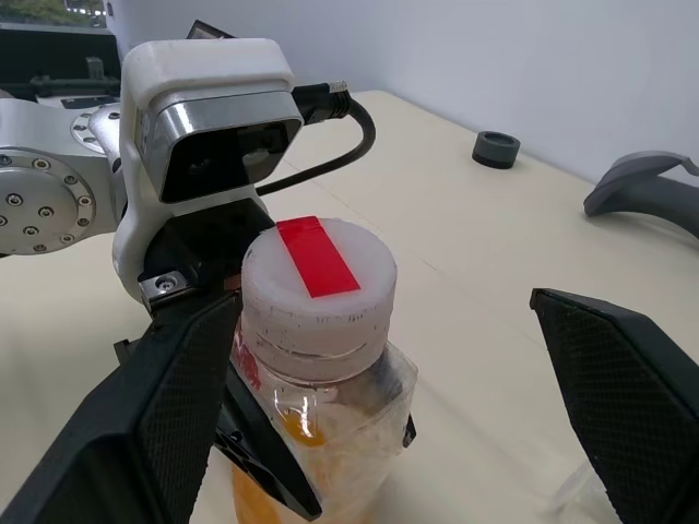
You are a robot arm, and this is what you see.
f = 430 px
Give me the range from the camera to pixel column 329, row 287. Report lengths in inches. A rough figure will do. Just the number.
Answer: 4
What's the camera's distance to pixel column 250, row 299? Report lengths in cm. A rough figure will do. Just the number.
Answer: 11
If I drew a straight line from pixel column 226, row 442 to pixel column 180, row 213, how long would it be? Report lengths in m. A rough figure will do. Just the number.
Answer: 0.08
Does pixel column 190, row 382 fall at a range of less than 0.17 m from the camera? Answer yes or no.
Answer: Yes
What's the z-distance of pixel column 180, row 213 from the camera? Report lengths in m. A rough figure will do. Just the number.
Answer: 0.16
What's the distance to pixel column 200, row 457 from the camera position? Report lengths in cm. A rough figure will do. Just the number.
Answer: 7
